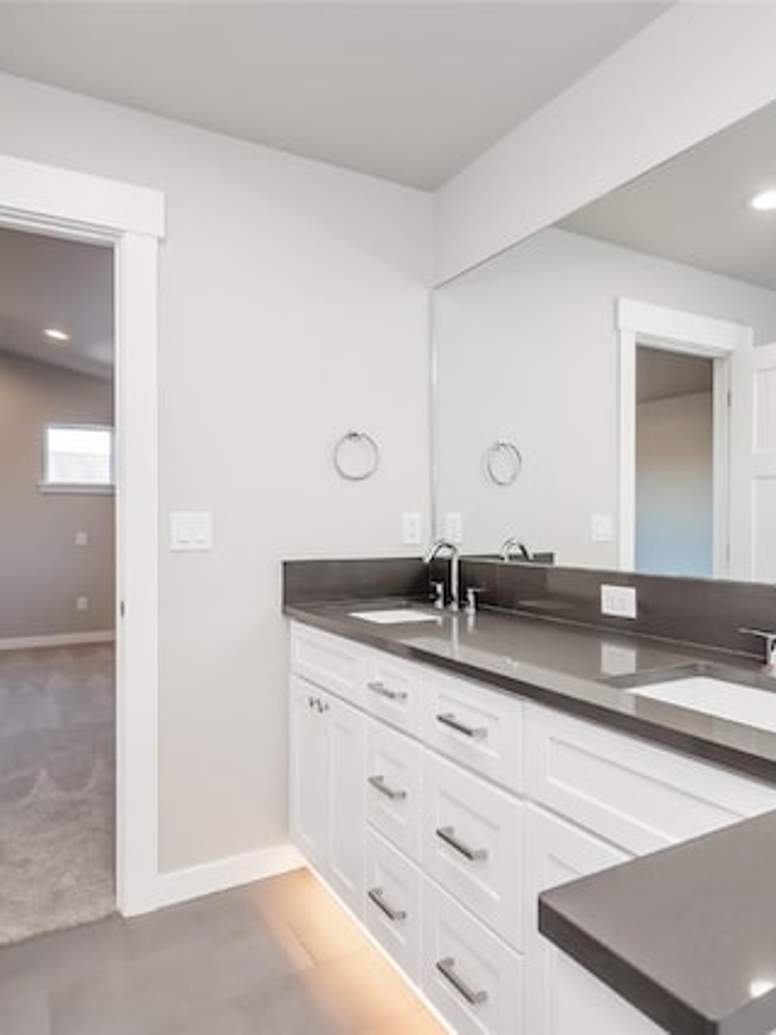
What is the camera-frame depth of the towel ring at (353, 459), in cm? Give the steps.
Opposite edges: (355, 429), (355, 482)
Physical size across the view ≈ 18.7 cm
Size in pixels = 482 - 429 = 53 px
Focal length ≈ 720 px
Distance from the camera = focal length * physical size / size in pixels = 720 * 18.7 / 53 = 254.0 cm
